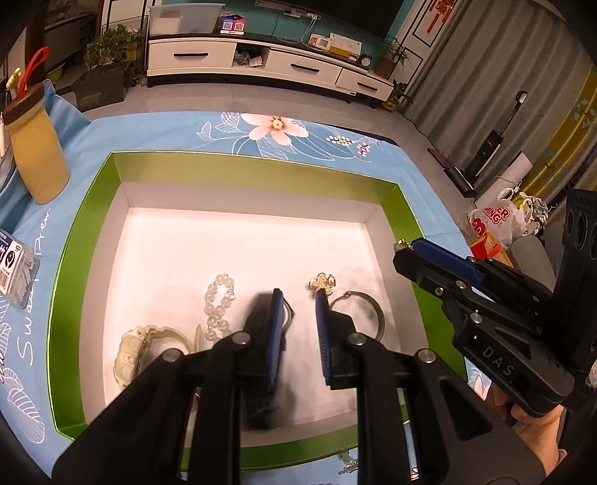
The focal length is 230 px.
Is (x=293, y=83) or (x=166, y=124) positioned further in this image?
(x=293, y=83)

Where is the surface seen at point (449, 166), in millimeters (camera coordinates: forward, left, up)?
(1744, -1415, 657)

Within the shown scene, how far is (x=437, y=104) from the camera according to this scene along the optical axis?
1813 millimetres

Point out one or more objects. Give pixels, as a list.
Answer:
- bead bracelet (218, 310)

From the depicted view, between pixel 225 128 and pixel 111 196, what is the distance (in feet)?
0.697

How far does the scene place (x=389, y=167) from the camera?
39.2 centimetres

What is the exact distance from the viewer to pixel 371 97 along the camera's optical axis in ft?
6.055

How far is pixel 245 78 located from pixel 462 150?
205.2 cm

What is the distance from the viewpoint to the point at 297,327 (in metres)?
0.182

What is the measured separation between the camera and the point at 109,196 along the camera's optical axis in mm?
140

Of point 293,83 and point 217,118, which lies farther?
point 293,83

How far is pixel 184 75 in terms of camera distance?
3.857ft

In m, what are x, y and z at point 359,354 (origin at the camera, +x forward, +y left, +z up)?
(0.071, -0.021, -0.041)

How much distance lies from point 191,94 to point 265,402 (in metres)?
1.609

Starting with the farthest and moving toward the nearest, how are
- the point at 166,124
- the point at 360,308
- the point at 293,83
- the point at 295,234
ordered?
the point at 293,83, the point at 166,124, the point at 295,234, the point at 360,308

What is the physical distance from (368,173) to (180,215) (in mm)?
287

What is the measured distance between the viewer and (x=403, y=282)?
0.207 metres

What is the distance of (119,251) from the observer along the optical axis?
162 mm
